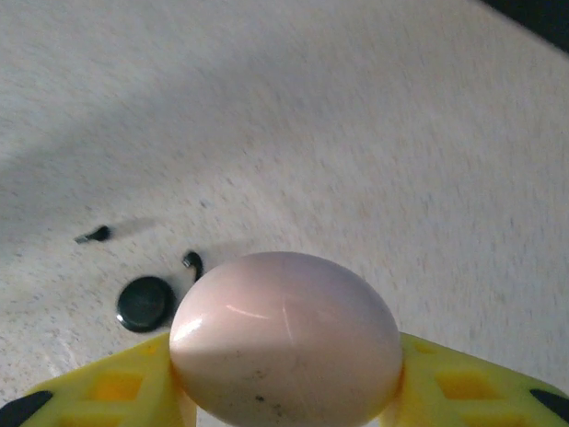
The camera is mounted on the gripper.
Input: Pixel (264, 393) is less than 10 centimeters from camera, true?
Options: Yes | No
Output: Yes
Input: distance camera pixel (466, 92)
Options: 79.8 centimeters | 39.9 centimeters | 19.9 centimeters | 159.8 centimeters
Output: 39.9 centimeters
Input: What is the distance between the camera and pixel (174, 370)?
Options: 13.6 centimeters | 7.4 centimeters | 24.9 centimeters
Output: 7.4 centimeters
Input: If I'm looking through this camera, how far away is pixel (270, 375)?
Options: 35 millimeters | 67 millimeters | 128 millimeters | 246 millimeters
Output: 67 millimeters
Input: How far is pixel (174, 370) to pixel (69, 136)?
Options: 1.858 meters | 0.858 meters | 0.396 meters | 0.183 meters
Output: 0.396 meters
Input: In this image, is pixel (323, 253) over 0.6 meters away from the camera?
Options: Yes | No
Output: No
